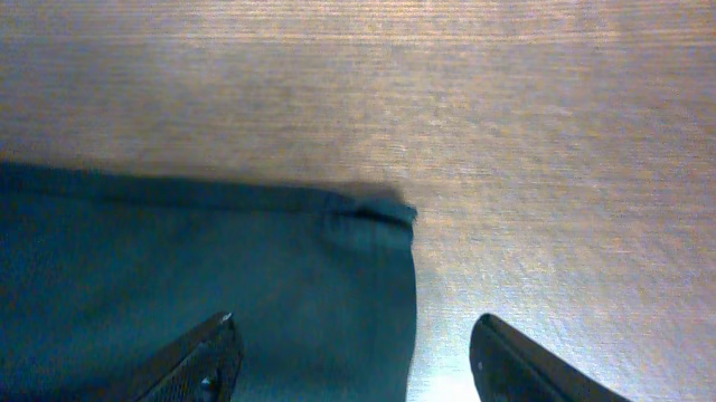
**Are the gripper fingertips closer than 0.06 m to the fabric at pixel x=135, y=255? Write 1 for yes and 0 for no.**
0

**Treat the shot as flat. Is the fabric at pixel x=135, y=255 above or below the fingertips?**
above

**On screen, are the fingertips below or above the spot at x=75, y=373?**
above

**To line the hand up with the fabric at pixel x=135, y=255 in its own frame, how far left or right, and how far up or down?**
left by 0.107 m; down by 0.027 m

